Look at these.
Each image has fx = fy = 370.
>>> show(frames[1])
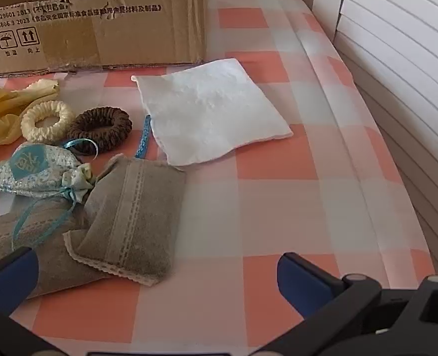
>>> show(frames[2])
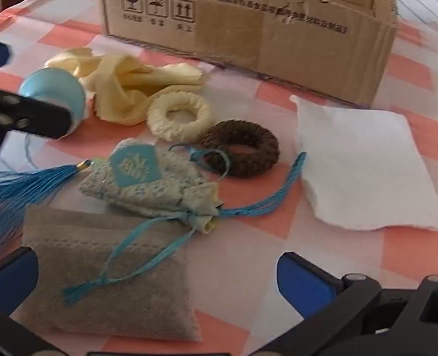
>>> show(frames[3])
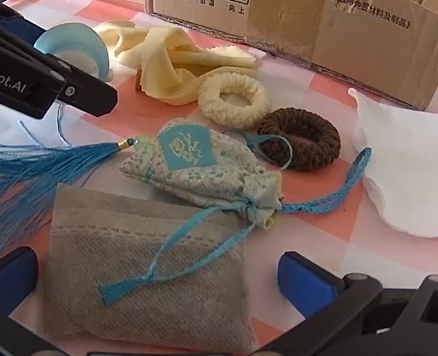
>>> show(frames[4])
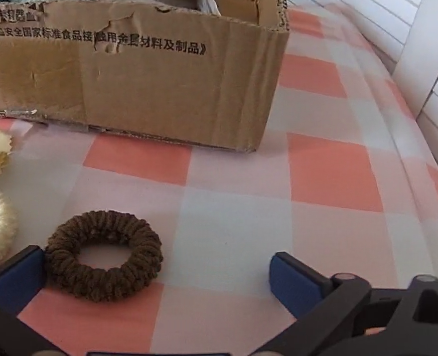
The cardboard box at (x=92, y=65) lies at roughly 0.171 metres from the camera.
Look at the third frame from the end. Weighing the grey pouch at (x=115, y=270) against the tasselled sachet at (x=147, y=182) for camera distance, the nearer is the grey pouch.
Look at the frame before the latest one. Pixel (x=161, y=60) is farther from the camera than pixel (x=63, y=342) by 0.091 metres.
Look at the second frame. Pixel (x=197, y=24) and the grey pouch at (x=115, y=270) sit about 0.211 metres from each other.
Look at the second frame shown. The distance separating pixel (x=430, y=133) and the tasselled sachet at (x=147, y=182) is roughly 0.237 metres.
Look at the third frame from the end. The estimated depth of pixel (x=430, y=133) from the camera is 0.278 metres.
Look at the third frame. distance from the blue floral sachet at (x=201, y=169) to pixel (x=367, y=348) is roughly 0.117 metres
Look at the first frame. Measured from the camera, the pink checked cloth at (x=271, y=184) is 0.245 metres away.
